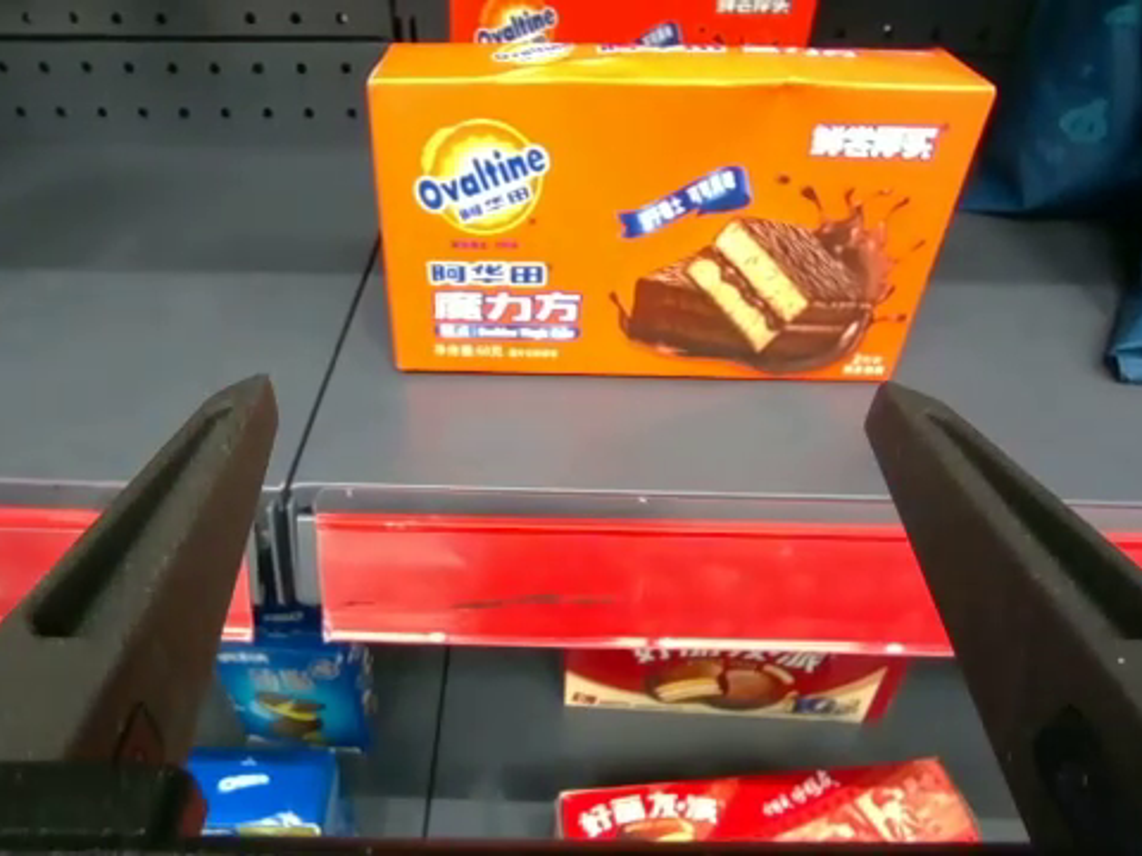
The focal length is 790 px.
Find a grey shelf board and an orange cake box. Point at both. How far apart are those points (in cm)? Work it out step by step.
Grey shelf board: at (529, 747), depth ≈ 62.9 cm
Orange cake box: at (664, 210), depth ≈ 24.0 cm
Difference in the image plane ≈ 32.7 cm
Depth difference = 62.9 - 24.0 = 38.9 cm
Distance = √(difference in the image plane² + depth difference²) = √(32.7² + 38.9²) = 50.8 cm
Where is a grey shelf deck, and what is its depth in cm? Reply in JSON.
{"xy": [101, 277], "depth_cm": 33.6}
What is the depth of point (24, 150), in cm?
44.3
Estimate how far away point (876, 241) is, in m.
0.25
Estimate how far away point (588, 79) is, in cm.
21.4
